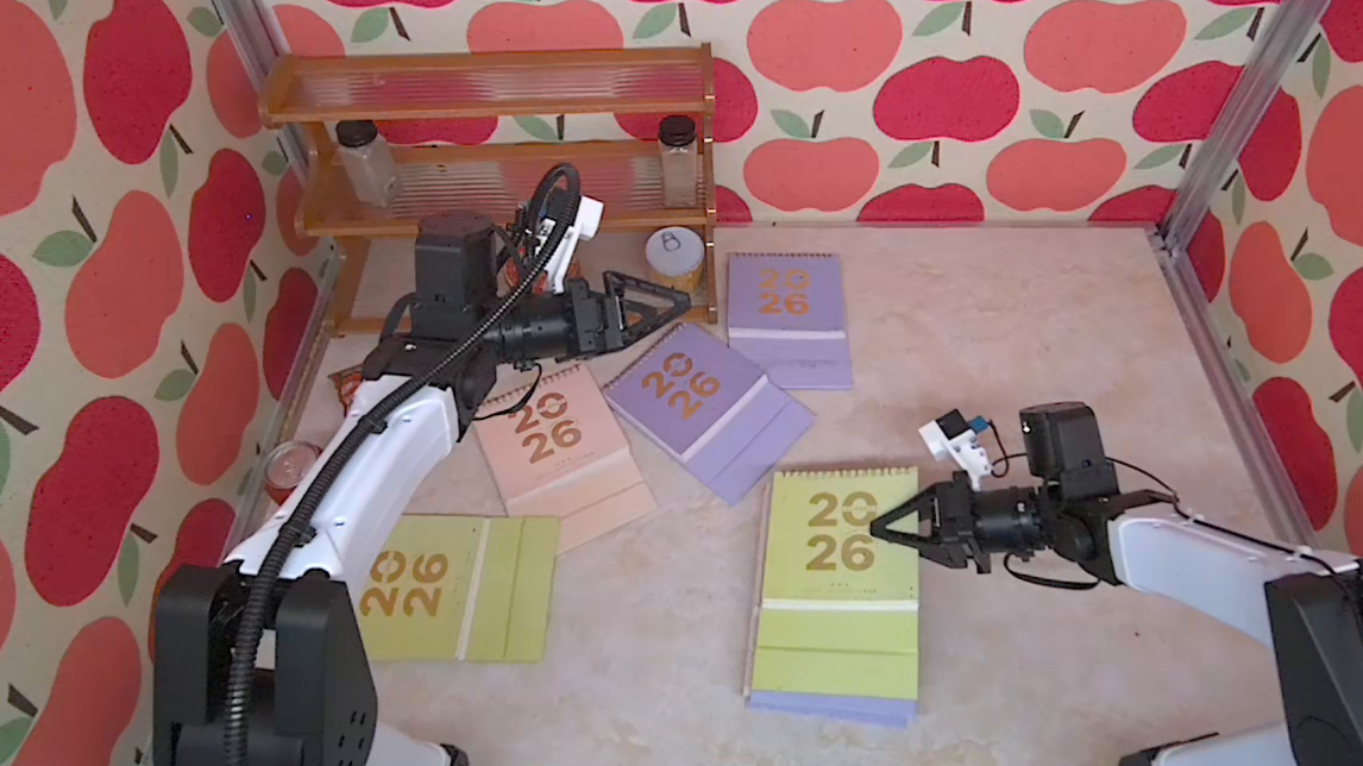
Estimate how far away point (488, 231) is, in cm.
67.0
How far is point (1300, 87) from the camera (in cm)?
101.6
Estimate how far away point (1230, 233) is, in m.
1.158
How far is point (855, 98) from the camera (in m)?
1.116
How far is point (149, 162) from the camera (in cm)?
84.6
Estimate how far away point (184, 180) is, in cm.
89.9
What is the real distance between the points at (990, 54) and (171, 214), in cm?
93.7
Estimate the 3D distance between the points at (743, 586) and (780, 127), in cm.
58.8
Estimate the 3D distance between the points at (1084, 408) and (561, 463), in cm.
55.1
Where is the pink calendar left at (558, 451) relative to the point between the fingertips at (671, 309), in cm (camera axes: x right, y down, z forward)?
-13.9, 16.2, 21.2
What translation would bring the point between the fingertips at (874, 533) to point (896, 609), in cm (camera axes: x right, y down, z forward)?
0.8, 5.3, -5.9
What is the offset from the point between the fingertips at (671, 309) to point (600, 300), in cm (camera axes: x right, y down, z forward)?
-5.3, -0.8, -8.1
